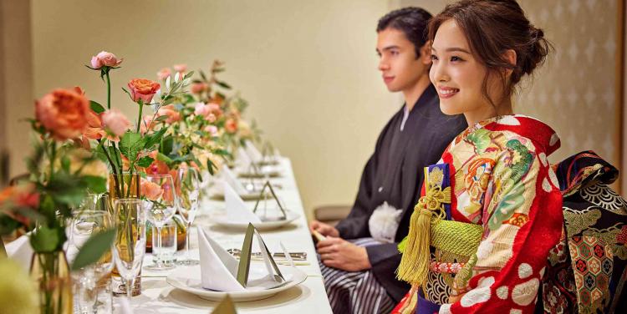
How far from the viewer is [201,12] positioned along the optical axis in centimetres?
558

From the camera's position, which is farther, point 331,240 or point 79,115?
point 331,240

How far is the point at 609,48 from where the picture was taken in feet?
8.16

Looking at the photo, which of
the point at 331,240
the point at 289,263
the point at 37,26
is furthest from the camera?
the point at 37,26

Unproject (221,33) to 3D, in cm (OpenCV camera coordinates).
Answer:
(-74, -99, 560)

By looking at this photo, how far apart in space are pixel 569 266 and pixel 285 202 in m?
1.61

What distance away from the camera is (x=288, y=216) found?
2338mm

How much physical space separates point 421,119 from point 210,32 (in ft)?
11.0

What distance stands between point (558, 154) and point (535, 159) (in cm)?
165

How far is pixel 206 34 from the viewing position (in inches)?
220

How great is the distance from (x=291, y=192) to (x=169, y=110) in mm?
1474

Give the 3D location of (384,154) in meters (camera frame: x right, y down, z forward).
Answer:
(0.30, -0.01, 2.96)

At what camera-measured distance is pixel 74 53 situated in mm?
5539

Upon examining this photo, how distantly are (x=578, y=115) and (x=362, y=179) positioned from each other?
93cm

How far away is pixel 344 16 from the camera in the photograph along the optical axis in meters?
5.68

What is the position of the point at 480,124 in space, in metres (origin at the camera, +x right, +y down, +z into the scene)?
(0.38, -0.07, 1.57)

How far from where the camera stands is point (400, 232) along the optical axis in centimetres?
242

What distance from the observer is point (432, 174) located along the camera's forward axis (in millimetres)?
1542

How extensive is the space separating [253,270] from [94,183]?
0.63 metres

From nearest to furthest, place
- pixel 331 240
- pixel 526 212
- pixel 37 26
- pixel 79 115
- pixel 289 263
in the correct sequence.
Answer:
1. pixel 79 115
2. pixel 526 212
3. pixel 289 263
4. pixel 331 240
5. pixel 37 26

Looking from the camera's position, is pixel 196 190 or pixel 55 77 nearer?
pixel 196 190

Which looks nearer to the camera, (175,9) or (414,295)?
(414,295)

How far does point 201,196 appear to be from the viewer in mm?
2680
